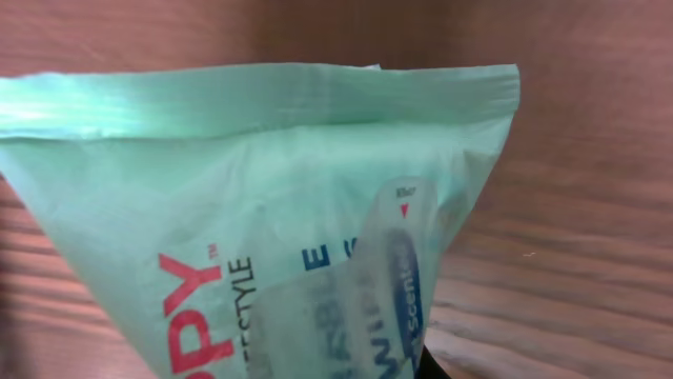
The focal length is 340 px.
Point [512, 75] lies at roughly 5 inches from the camera.
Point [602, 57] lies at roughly 5 inches from the camera.
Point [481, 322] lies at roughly 5 inches from the camera.
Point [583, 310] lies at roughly 5 inches from the camera.
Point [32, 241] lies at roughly 6 inches from the camera.
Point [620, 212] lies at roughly 5 inches from the camera.
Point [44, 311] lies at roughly 6 inches from the camera.
